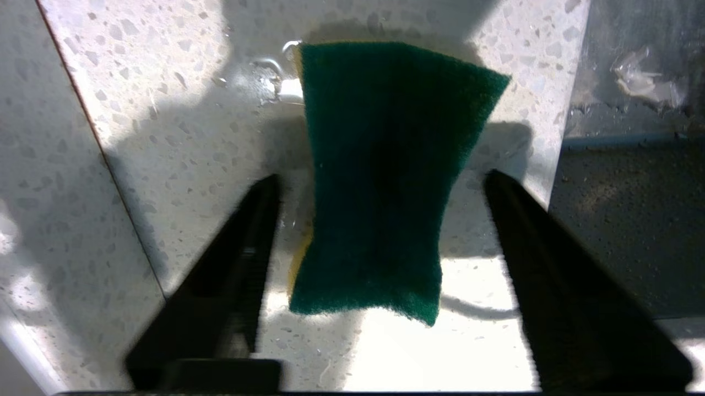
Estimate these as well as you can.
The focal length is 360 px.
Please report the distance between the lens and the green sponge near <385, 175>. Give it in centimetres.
11.2 centimetres or so.

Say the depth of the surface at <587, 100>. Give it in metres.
Approximately 0.314 metres.

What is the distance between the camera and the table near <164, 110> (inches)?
The camera is 4.8 inches from the table near <164, 110>.

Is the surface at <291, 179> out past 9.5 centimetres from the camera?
Yes.

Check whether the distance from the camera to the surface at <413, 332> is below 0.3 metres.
Yes.

